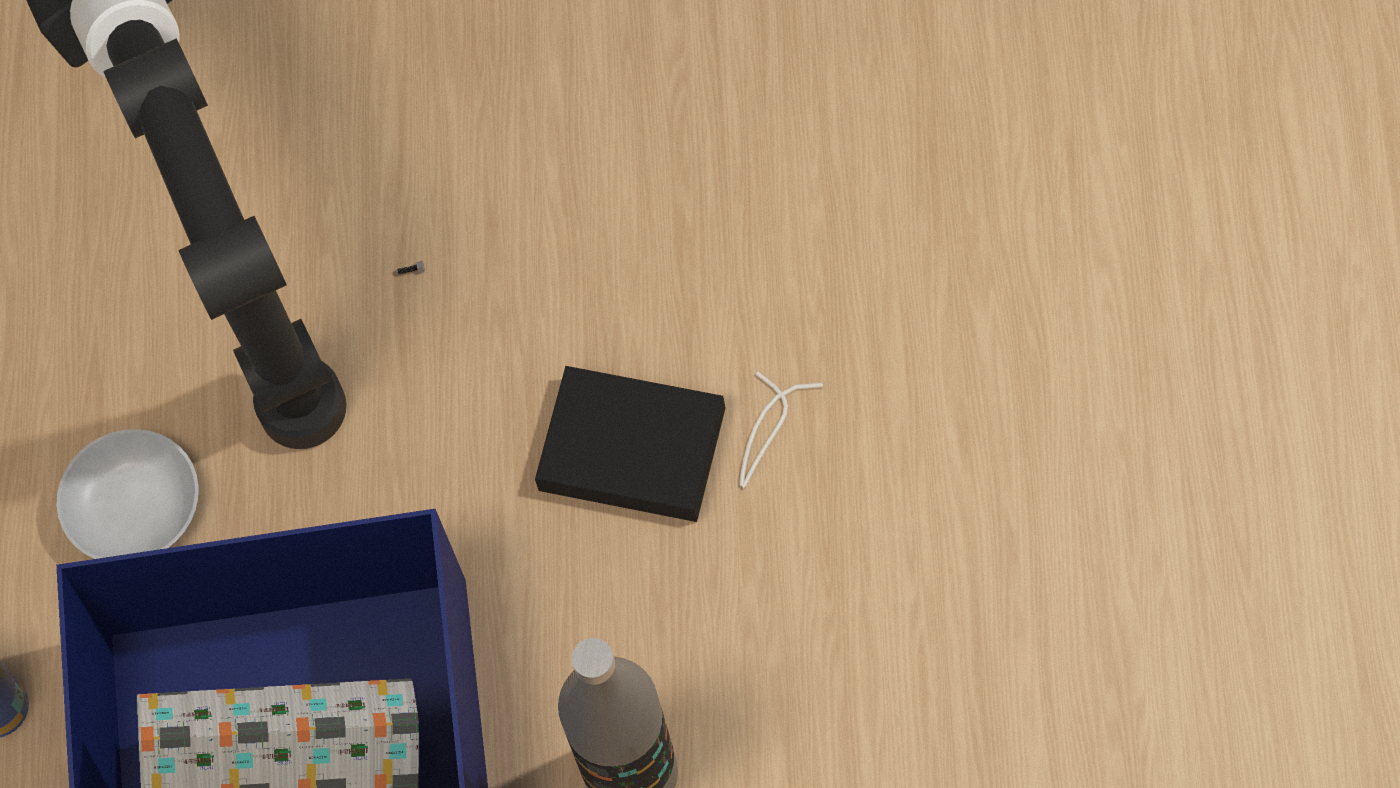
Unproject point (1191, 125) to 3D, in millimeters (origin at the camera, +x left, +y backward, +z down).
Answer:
(-422, -2858, -231)

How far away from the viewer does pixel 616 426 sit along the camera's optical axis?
9.055 feet

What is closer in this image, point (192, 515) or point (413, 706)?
point (413, 706)

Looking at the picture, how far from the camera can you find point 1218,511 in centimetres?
272.4

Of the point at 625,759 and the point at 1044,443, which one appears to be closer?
the point at 625,759

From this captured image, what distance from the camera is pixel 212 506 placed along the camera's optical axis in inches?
109.90

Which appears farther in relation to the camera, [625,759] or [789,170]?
[789,170]

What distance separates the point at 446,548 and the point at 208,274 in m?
0.331

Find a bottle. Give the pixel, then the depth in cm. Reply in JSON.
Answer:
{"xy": [615, 721], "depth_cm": 246.7}

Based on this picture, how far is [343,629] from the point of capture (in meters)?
2.738

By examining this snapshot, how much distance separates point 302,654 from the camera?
2.732 meters

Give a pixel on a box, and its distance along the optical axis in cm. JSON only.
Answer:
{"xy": [630, 443], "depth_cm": 275.3}

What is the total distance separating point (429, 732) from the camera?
2.699 meters

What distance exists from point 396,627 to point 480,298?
11.88 inches

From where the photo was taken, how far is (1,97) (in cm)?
295.5

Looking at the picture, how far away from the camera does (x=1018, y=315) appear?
9.197ft

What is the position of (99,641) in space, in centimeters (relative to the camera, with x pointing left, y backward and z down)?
(48.7, -269.8, 20.1)

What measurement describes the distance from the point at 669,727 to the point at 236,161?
2.126ft

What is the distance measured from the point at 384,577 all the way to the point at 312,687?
0.178 m
